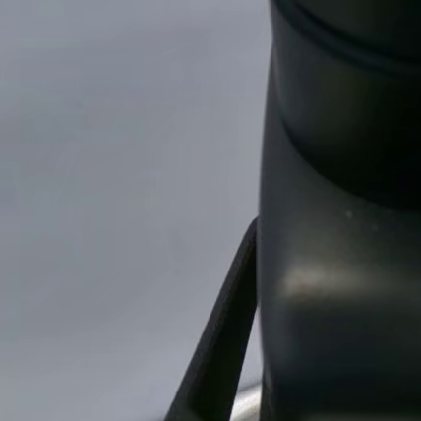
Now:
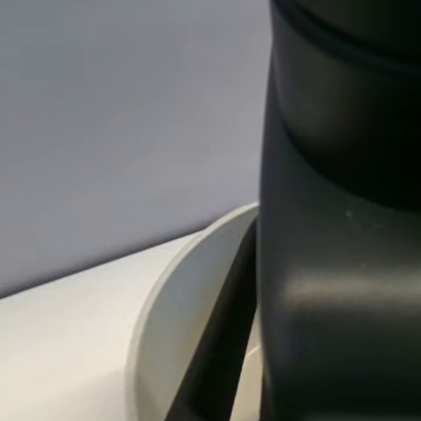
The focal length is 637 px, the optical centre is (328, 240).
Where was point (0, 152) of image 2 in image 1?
[12, 358]
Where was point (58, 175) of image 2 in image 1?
[66, 372]
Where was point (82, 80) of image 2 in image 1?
[91, 290]
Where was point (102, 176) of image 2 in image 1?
[108, 368]
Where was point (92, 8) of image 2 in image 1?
[103, 232]
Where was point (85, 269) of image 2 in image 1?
out of view
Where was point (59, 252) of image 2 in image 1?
out of view
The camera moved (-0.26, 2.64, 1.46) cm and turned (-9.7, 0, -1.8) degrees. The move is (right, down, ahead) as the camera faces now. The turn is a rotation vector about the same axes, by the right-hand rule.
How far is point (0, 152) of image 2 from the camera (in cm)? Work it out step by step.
Match in image 1: (12, 358)
Lens distortion: small
Without the rotation = (12, 358) rotated by (9.7, 0, 1.8) degrees = (15, 239)
Shift in y = 239 - 152 = 87 px
Pixels from centre = 239 - 240 = -1 px
Depth = (focal length × move down - pixels from centre × move ahead) / shift = (637 × 2.64 - (-1) × 1.46) / 87 = (1681.68 - (-1.46)) / 87 = 1683.14 / 87 = 19.3 cm
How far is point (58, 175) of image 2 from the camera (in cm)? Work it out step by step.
Match in image 1: (66, 372)
Lens distortion: small
Without the rotation = (66, 372) rotated by (9.7, 0, 1.8) degrees = (69, 254)
Shift in y = 254 - 175 = 79 px
Pixels from centre = 254 - 240 = 14 px
Depth = (focal length × move down - pixels from centre × move ahead) / shift = (637 × 2.64 - 14 × 1.46) / 79 = (1681.68 - 20.44) / 79 = 1661.24 / 79 = 21.0 cm
